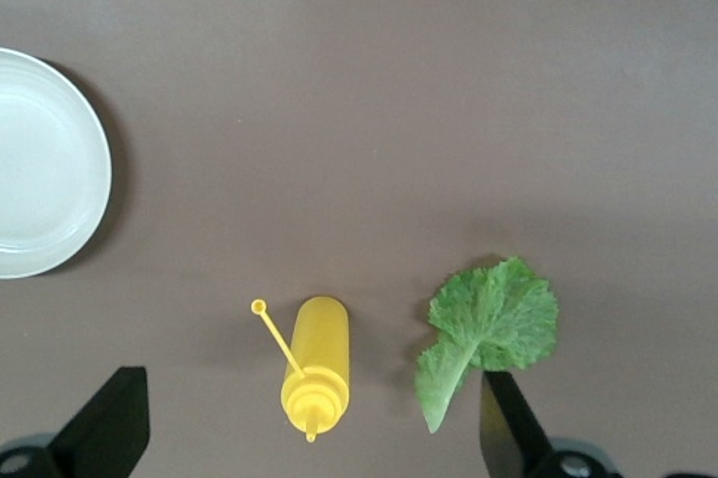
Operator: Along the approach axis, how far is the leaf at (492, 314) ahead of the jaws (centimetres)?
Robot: About 33.3 cm along the axis.
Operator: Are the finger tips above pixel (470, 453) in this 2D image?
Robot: Yes.
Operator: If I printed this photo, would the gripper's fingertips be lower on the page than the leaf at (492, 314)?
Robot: Yes.
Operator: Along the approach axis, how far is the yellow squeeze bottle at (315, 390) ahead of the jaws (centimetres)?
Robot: About 20.6 cm along the axis.
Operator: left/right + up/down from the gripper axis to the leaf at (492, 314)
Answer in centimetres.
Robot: Move the gripper 13.5 cm right and 10.3 cm down.
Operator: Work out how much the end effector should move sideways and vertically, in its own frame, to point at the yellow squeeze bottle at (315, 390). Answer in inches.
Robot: Move 0.6 in left and 4.3 in down.
